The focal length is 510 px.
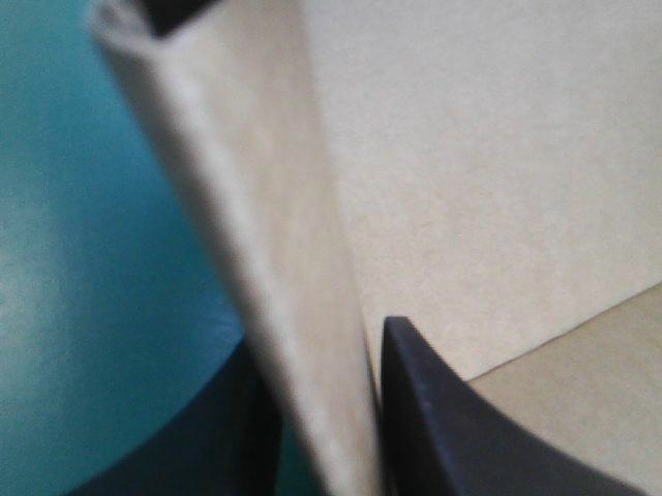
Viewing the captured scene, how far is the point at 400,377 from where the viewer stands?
9.3 centimetres

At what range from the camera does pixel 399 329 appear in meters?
0.108

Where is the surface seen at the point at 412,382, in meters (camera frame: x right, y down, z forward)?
(0.014, 0.027, 0.087)

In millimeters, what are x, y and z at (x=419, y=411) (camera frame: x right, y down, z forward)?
(14, 29, 80)

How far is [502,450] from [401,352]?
0.031 meters

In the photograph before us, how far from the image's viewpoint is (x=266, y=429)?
0.093m

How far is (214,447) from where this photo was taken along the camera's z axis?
2.74 inches

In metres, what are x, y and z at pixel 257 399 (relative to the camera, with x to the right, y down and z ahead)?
(-0.012, 0.030, 0.086)

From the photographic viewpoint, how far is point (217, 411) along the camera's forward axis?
0.080 metres

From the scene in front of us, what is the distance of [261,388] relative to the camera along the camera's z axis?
0.293ft

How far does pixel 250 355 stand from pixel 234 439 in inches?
1.04

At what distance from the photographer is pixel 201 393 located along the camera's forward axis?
86 millimetres

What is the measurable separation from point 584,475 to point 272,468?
0.060 metres

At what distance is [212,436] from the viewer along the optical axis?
0.072 m

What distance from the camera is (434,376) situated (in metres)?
0.088
